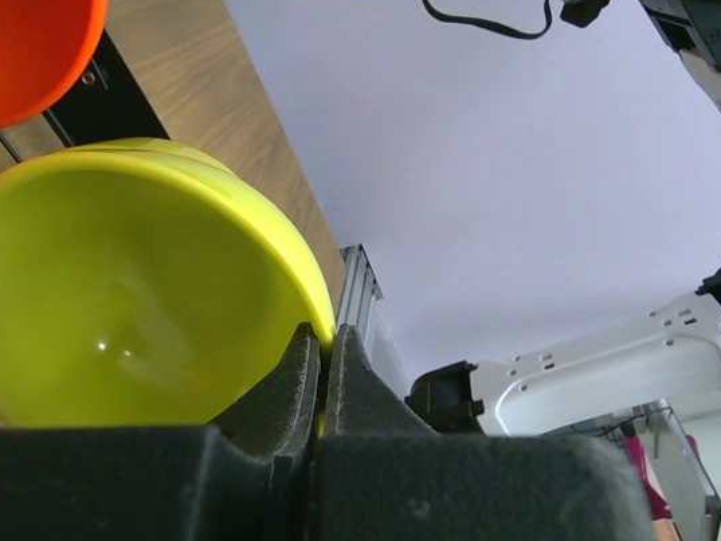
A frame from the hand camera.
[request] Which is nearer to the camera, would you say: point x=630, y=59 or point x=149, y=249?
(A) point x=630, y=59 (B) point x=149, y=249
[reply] (B) point x=149, y=249
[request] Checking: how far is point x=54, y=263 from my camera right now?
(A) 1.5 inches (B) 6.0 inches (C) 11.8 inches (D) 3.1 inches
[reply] (B) 6.0 inches
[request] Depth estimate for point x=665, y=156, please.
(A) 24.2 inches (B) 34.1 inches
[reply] (A) 24.2 inches
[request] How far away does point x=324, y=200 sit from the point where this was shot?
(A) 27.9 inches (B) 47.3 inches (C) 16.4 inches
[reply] (A) 27.9 inches
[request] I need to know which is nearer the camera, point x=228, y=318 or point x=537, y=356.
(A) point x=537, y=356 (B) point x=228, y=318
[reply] (B) point x=228, y=318
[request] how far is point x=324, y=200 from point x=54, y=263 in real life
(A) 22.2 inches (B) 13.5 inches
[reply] (A) 22.2 inches
